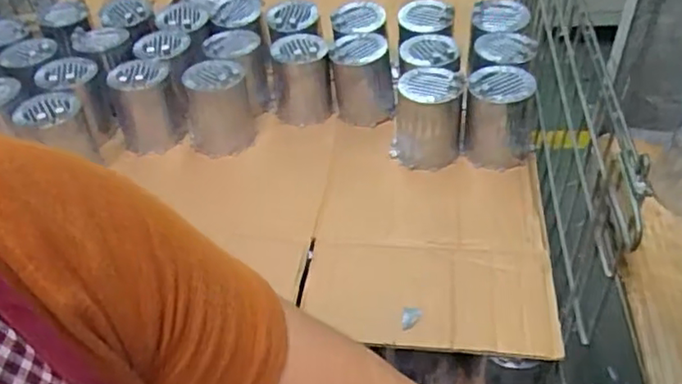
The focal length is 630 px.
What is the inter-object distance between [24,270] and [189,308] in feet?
0.237

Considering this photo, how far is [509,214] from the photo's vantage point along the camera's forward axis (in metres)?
0.792

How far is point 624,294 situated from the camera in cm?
52.0

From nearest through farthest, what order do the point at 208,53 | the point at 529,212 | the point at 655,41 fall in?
the point at 655,41
the point at 529,212
the point at 208,53

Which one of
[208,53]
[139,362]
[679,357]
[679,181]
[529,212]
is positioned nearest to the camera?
[139,362]

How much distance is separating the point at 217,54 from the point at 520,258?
0.524m

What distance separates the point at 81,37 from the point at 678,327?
3.028 ft

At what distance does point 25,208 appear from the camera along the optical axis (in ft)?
0.747

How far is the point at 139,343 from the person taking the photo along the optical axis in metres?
0.249

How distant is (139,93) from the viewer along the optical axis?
87.9 cm

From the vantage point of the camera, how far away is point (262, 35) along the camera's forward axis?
1015 mm

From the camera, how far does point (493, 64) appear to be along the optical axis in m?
0.862

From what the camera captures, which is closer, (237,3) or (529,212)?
(529,212)

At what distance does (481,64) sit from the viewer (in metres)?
0.850

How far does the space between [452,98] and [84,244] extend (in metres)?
0.648

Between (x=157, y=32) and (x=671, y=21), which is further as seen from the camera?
(x=157, y=32)

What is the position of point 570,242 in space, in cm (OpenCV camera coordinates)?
(26.6, 5.8, 73.2)

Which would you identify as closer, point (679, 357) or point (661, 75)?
point (679, 357)

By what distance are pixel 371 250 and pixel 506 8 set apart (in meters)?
0.453

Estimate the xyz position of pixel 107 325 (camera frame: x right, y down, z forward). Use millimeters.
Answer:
(-87, 50, 237)

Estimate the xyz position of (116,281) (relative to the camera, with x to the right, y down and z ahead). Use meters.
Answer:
(-0.086, 0.034, 0.243)

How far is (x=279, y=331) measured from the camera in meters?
0.306

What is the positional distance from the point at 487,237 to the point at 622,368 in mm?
739
